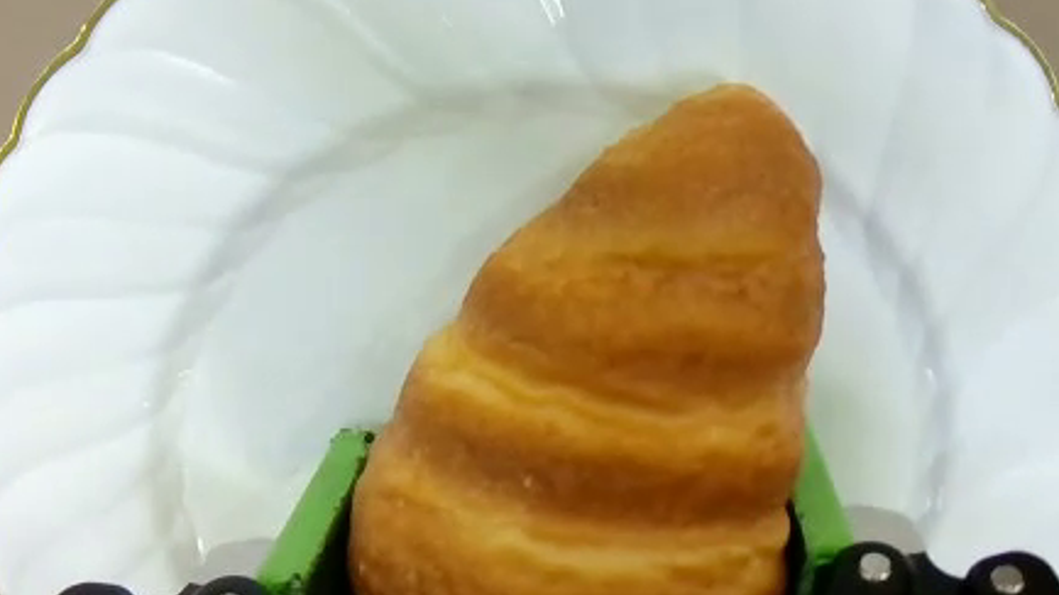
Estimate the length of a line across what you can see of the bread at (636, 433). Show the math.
Actual span ≈ 5.7 cm
Edge pixels: (396, 400), (800, 457)
Apparent span = sqrt((800 - 396)^2 + (457 - 400)^2) = 408 px
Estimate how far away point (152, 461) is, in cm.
14.4
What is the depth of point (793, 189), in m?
0.114
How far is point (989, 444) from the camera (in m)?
0.145
